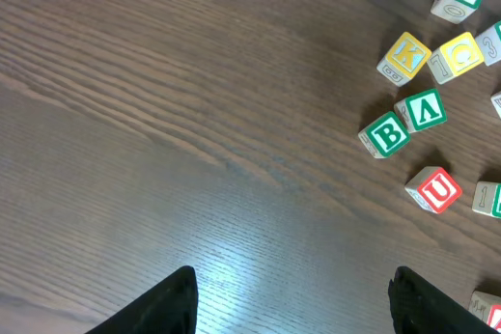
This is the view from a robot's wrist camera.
Prompt: Which side should I shove the cube at (434,189) from, left or right, so it slides out of the frame across the closer side edge? Answer in JSON.
Response: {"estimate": "left"}

Prompt: Is the cube at (434,189) lost if only the right half of the frame is kept? Answer in JSON.
Response: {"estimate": "no"}

